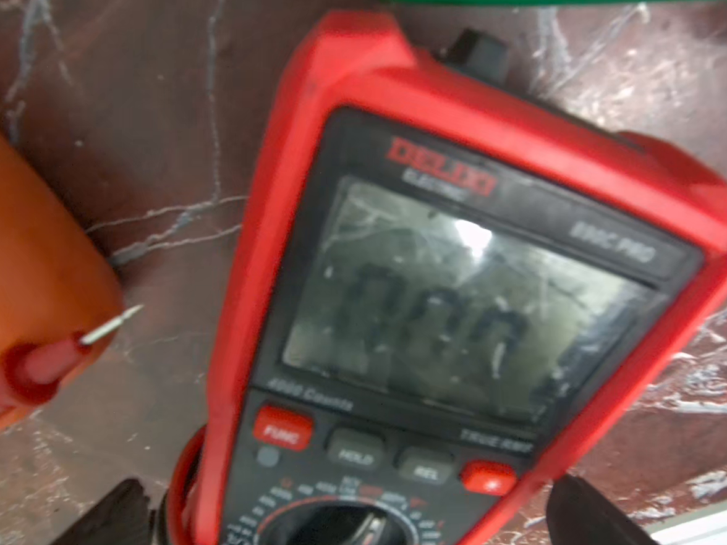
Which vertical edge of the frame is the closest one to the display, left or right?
Right
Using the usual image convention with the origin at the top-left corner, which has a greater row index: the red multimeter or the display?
The display
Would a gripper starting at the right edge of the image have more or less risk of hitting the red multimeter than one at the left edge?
More
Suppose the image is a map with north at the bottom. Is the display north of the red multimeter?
Yes
